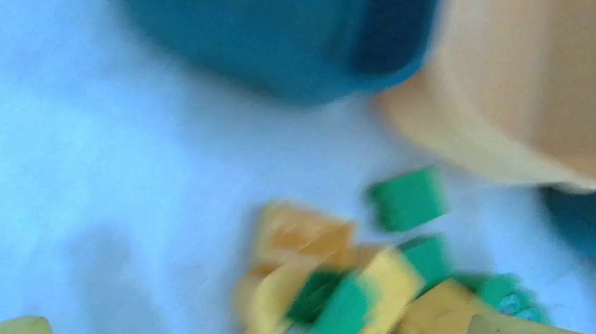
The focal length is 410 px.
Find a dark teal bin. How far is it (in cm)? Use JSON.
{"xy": [311, 17], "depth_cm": 25.1}
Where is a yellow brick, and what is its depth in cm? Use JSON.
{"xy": [432, 328], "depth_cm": 21.6}
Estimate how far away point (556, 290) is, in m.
0.298
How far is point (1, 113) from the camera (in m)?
0.188
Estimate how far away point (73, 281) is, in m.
0.189
